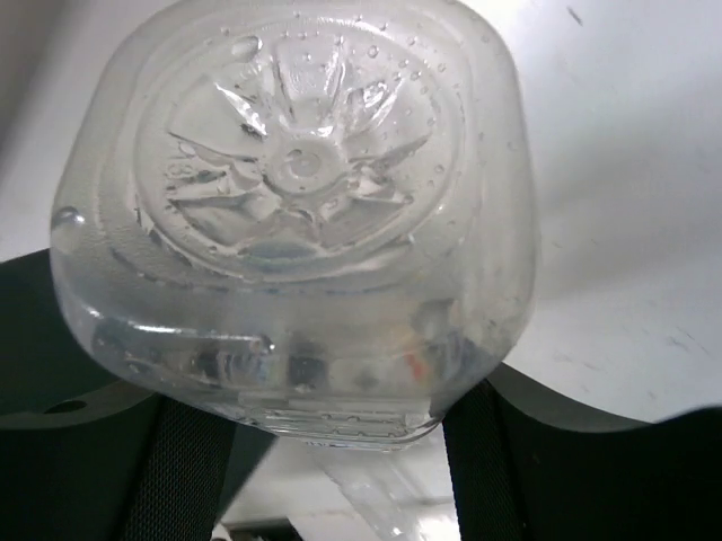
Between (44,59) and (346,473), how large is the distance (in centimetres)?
59.4

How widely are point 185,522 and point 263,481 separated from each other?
0.685 metres

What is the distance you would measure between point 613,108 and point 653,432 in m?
0.318

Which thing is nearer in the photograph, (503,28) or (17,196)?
(503,28)

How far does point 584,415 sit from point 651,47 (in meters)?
0.297

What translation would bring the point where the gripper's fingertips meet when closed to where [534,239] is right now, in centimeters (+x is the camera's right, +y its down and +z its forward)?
(14.2, -4.6, 19.5)

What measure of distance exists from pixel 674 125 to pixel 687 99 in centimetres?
1.6

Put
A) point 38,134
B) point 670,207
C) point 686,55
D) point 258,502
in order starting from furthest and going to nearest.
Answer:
point 258,502
point 38,134
point 670,207
point 686,55

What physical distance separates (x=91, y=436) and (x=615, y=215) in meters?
0.353

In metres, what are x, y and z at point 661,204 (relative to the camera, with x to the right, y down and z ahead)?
(0.212, -0.051, 0.308)

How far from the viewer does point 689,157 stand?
29.0cm

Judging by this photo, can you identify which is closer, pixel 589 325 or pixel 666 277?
pixel 666 277

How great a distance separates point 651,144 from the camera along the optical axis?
295 mm

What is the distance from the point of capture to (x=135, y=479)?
74 mm

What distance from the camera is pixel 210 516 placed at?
0.111 meters

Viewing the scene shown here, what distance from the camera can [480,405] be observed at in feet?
0.299

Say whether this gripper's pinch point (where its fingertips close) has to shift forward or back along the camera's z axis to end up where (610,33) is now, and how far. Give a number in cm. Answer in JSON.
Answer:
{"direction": "forward", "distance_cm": 12.8}

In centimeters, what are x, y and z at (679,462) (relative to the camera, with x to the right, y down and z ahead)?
(2.9, 1.7, 3.9)

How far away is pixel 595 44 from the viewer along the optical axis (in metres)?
0.284

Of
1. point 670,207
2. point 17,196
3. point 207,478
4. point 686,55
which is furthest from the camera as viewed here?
point 17,196

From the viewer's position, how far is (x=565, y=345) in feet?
1.269

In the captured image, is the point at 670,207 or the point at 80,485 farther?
the point at 670,207

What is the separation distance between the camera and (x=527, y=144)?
0.323 metres

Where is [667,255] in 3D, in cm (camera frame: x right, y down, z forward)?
(22.5, -1.6, 32.1)

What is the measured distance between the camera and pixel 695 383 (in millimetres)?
354

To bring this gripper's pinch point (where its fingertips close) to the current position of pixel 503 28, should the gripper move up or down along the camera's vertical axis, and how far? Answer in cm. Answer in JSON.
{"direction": "up", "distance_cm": 18.7}

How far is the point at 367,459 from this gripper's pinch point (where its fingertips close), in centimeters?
46.2
